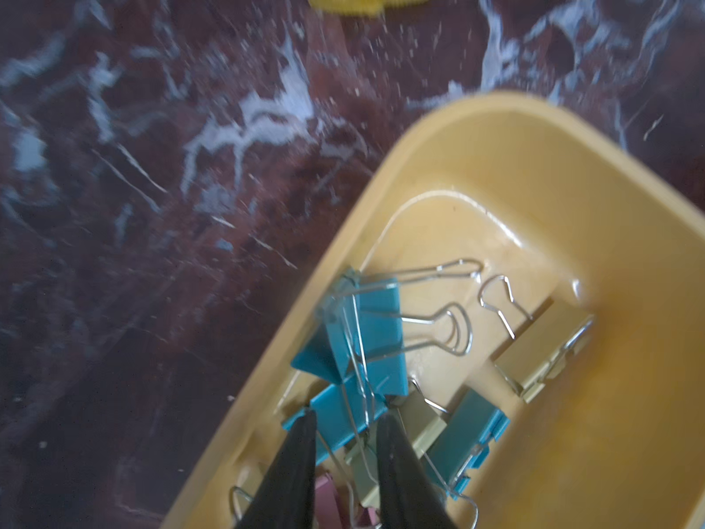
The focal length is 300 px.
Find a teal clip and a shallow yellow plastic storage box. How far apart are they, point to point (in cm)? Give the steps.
Teal clip: pixel (459, 450), depth ≈ 14.5 cm
Shallow yellow plastic storage box: pixel (503, 184), depth ≈ 14.7 cm
Difference across the image ≈ 12.4 cm
Depth difference = 14.7 - 14.5 = 0.2 cm
Distance = √(difference across the image² + depth difference²) = √(12.4² + 0.2²) = 12.4 cm
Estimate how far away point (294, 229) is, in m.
0.163
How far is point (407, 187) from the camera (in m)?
0.157
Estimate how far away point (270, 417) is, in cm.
15.6
